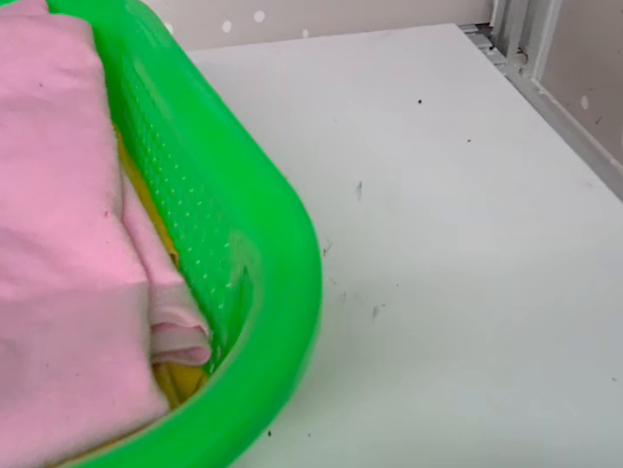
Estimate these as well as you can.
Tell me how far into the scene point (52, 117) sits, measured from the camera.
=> 246 mm.
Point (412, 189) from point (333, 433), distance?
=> 156 mm.
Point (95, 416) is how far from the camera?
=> 167 mm.
